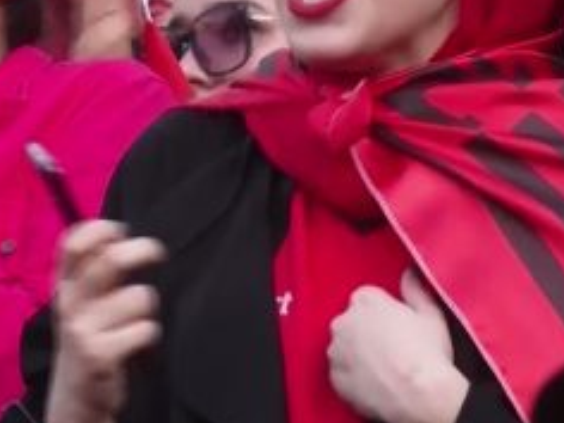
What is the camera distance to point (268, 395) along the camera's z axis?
1055cm

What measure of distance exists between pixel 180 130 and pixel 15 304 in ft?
1.42

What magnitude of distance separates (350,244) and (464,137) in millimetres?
190

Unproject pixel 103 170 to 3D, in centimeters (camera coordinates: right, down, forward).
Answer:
(-24, -5, 1194)

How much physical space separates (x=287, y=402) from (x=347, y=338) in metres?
0.16

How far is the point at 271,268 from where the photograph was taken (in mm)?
10781

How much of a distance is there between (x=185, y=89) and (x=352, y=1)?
8.50 feet

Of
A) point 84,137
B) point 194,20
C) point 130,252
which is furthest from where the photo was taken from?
point 194,20

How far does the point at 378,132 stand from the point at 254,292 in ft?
0.85

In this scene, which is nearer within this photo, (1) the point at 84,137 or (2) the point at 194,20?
(1) the point at 84,137

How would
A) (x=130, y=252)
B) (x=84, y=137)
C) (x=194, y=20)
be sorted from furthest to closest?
(x=194, y=20), (x=84, y=137), (x=130, y=252)

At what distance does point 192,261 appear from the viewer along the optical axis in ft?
35.5

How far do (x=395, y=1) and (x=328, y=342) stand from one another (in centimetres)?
62

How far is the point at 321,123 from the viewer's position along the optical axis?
10.8m

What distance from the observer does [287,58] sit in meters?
11.5

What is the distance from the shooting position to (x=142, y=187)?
11.0m

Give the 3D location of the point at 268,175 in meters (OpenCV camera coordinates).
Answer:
(-0.02, -0.04, 10.96)

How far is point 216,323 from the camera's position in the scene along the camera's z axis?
35.1 ft

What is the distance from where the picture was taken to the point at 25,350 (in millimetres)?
10970

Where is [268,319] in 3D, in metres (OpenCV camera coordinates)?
(-0.02, 0.13, 10.67)

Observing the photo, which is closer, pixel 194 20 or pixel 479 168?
pixel 479 168

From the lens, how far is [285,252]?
10.8 meters
